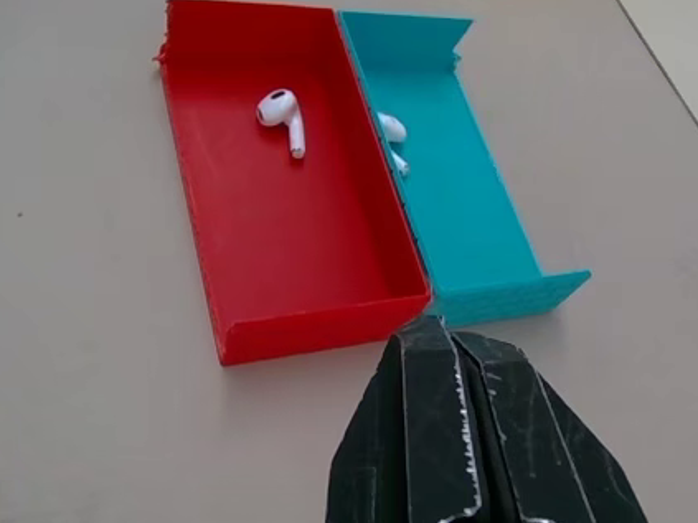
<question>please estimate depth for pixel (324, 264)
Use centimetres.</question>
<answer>It's 26.2 cm away.</answer>
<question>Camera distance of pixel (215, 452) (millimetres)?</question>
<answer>I'd say 218 mm.</answer>
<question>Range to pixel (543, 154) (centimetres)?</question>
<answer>Somewhere near 34.1 cm.</answer>
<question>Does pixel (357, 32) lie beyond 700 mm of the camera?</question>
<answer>no</answer>
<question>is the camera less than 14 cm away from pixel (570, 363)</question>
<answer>no</answer>
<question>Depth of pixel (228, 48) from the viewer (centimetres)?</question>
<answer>Roughly 29.5 cm from the viewpoint.</answer>
